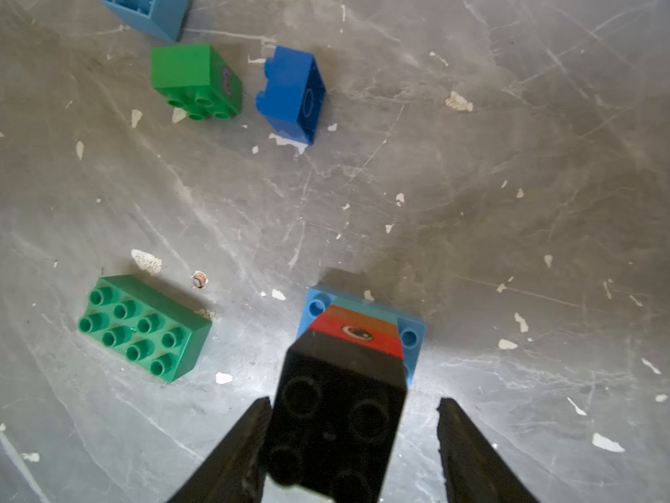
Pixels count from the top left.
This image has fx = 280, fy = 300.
alignment offset from the gripper's centerline to the blue square brick @ [291, 98]: Left: 3.0 cm, up: 8.9 cm.
gripper tip distance to the green long brick @ [135, 320]: 13.9 cm.
fingertip advance needed to reach the blue square brick @ [291, 98]: 9.3 cm.
